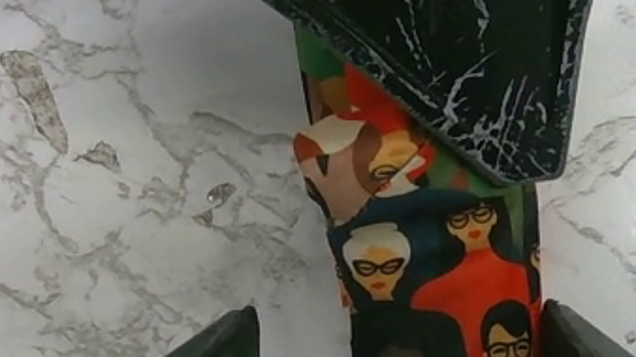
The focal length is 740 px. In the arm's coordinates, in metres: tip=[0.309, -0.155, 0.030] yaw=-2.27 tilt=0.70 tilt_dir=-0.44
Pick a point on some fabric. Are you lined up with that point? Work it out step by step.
Fabric: pixel (435, 247)
Where the gripper would land if it went straight down: (397, 324)
Offset right in the picture ≈ 0.010 m
Offset up in the picture ≈ 0.020 m
Picture right, in the arm's axes = (cos(yaw), sin(yaw)) = (cos(-2.27), sin(-2.27)) = (-0.644, -0.765)
Picture up, in the arm's axes = (-sin(yaw), cos(yaw)) = (0.765, -0.644)
Move = offset right × picture right + offset up × picture up = 0.010 × (-0.644, -0.765) + 0.020 × (0.765, -0.644) = (0.009, -0.021) m
Goal = tip + move = (0.309, -0.155) + (0.009, -0.021) = (0.318, -0.176) m
Distance to move = √(0.009² + (-0.021)²) = 0.023 m
Lined up (within 0.02 m)? 0.023 ≥ 0.02, so no
